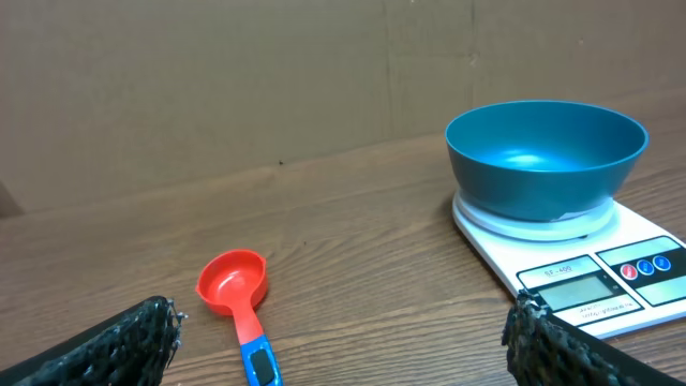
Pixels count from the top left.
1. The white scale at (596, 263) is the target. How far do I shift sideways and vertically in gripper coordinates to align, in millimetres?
right 208 mm; down 104 mm
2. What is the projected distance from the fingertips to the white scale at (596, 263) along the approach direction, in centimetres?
around 16.0 cm
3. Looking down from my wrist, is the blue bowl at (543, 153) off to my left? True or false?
false
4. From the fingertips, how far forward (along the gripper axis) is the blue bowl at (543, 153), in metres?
around 0.304 m
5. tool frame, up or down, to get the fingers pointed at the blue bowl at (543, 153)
down
